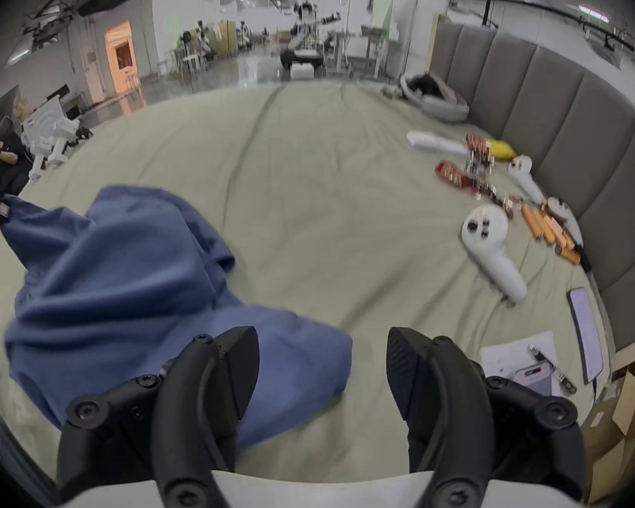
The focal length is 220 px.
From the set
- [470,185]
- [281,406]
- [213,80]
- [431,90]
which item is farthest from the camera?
[213,80]

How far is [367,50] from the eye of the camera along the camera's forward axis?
288.5 centimetres

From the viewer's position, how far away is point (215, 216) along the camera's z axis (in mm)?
257

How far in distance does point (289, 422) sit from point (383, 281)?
0.15 m

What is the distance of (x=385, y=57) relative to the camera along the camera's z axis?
2.66 meters

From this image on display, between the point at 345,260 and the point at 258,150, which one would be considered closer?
the point at 345,260

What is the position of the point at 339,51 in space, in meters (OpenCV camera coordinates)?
(0.354, -3.314, 2.604)

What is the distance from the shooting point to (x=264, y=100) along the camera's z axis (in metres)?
0.51

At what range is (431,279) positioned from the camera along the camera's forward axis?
21.9cm

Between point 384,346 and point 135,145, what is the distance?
2.142ft

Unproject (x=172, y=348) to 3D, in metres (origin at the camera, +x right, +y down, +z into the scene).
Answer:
(-0.136, 0.092, 0.170)

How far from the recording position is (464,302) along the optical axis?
0.20 meters

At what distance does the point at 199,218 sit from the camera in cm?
23.3

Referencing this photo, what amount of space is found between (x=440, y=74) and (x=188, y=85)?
4252mm

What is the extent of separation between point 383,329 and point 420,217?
16.3 centimetres

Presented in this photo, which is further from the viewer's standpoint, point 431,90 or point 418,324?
point 431,90

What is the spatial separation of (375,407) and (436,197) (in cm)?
28.6

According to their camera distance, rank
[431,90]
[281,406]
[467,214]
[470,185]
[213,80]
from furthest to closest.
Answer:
[213,80], [431,90], [470,185], [467,214], [281,406]

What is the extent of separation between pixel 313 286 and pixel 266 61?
5.18m

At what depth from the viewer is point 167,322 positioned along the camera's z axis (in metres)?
0.17

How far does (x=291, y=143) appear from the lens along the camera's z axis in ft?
1.19

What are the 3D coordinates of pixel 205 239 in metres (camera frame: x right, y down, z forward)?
(-0.119, -0.014, 0.217)

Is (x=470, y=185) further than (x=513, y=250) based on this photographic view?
Yes
